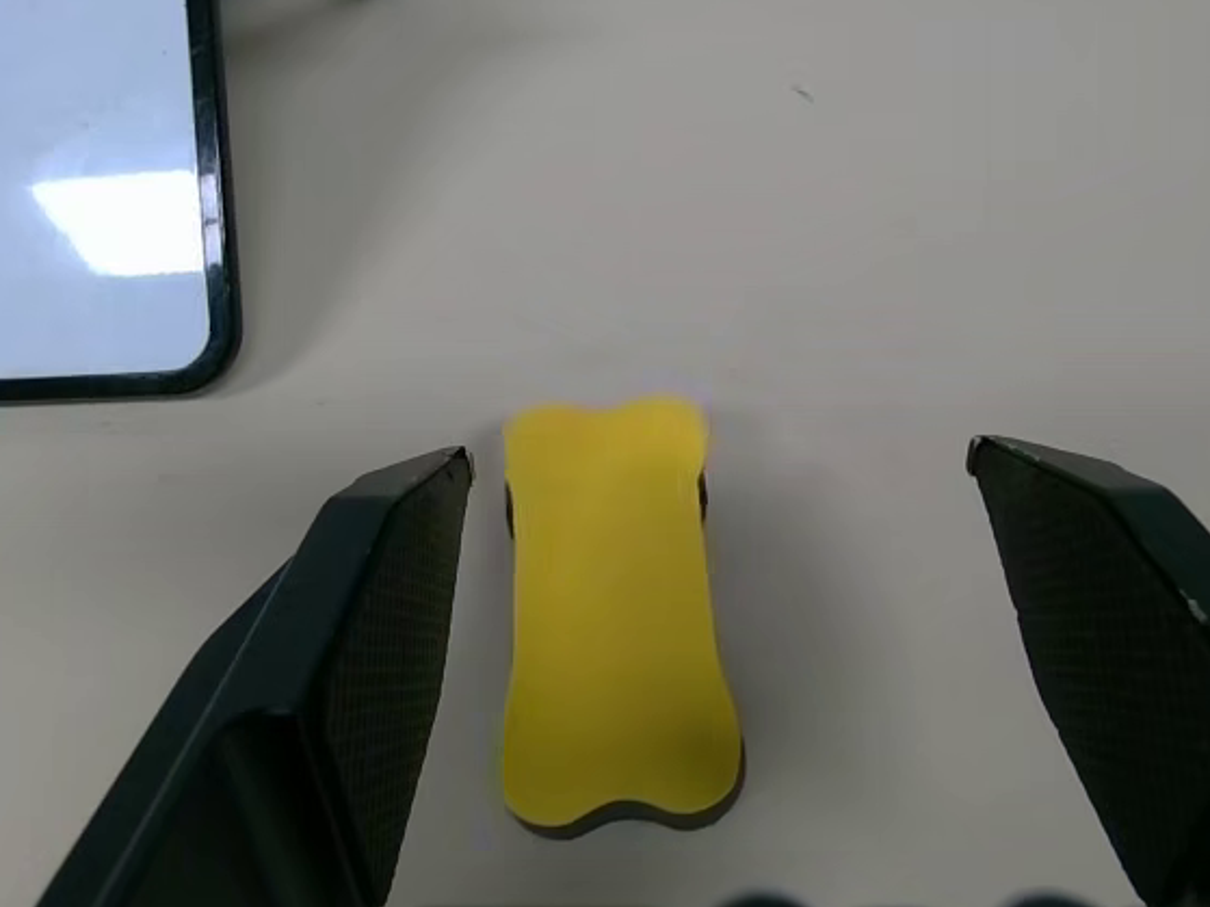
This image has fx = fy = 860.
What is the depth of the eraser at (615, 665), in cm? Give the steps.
True size ≈ 5.5 cm
Edge pixels: (597, 409), (627, 817)
Size in the image = sqrt((627 - 597)^2 + (817 - 409)^2) = 409 px
Distance from the camera = focal length * true size / size in the image = 860 * 5.5 / 409 = 11.6 cm
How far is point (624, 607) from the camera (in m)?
0.117
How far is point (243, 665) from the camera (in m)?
0.060
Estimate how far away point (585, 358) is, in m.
0.143
